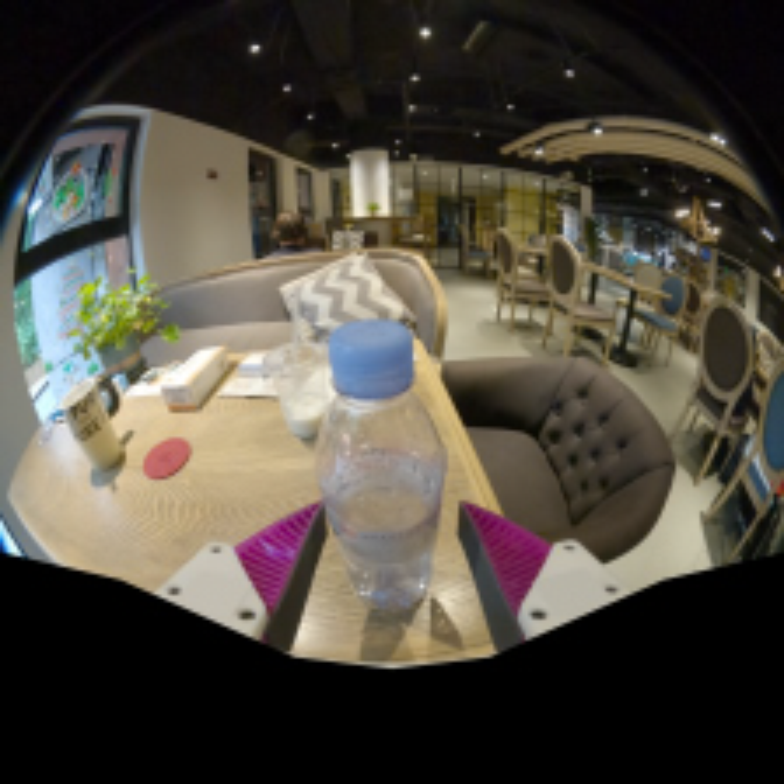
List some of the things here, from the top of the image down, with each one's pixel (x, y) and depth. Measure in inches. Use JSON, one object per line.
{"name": "wooden dining chair", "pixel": [474, 253], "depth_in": 217.4}
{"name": "wooden dining chair", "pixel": [565, 260], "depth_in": 72.3}
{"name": "wooden dining chair", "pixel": [516, 285], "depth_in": 102.3}
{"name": "gray chevron pillow", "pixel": [351, 288], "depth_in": 49.9}
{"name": "gray sofa", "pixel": [239, 306], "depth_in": 58.1}
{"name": "white tissue box", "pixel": [194, 379], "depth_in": 18.0}
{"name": "glass of milk", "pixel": [302, 386], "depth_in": 13.9}
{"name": "dark tufted armchair", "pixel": [565, 446], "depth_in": 26.1}
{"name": "red round coaster", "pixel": [162, 460], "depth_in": 13.4}

